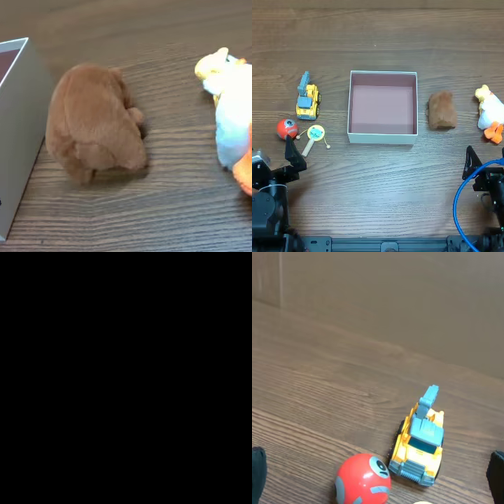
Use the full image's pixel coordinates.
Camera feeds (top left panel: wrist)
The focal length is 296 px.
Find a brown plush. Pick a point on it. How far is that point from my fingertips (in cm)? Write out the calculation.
Where the fingertips would meet: at (134, 197), depth ≈ 9.5 cm
Brown plush: at (96, 123), depth ≈ 24.7 cm
Ahead = object depth − fingertip depth = 24.7 − 9.5 = 15.2 cm
Right of the fingertips ≈ -3.2 cm
Down from the fingertips ≈ -0.6 cm
Total distance = √(ahead² + right² + down²) = √(15.2² + (-3.2)² + (-0.6)²) = 15.5 cm
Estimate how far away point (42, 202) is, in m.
0.282
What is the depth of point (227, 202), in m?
0.240
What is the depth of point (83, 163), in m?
0.268
